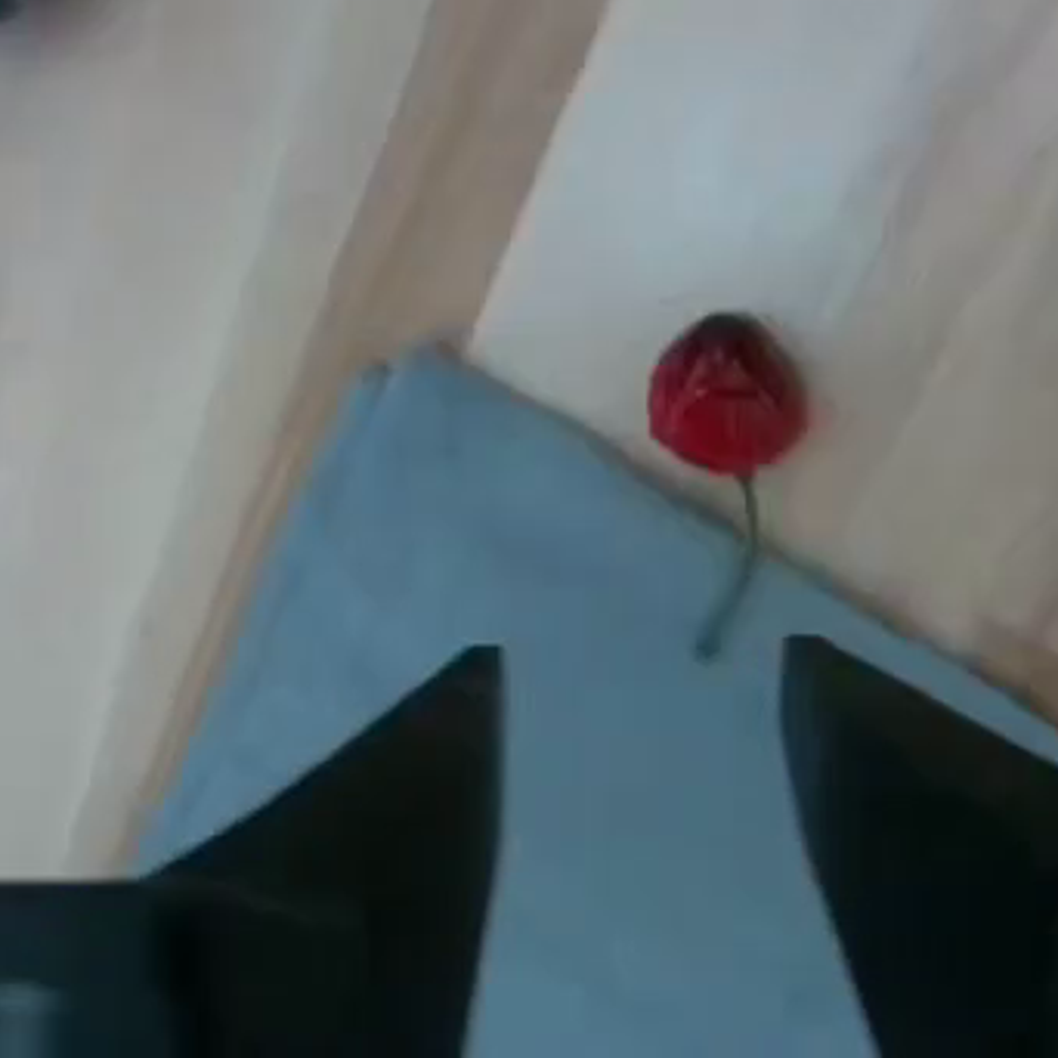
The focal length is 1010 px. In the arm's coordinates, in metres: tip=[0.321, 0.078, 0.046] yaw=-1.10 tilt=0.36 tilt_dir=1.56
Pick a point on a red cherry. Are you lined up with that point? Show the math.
Red cherry: at (725, 400)
Spot straight below the gripper: (719, 568)
Gap right in the image ≈ 0.002 m
Gap up in the image ≈ 0.027 m
Image right, in the arm's axes = (cos(yaw), sin(yaw)) = (cos(-1.10), sin(-1.10)) = (0.454, -0.891)
Image up, in the arm's axes = (-sin(yaw), cos(yaw)) = (0.891, 0.454)
Move = gap right × image right + gap up × image up = 0.002 × (0.454, -0.891) + 0.027 × (0.891, 0.454) = (0.025, 0.010) m
Target = tip + move = (0.321, 0.078) + (0.025, 0.010) = (0.346, 0.088) m
Distance to move = √(0.025² + 0.010²) = 0.027 m
Lined up (within 0.02 m)? 0.027 ≥ 0.02, so no
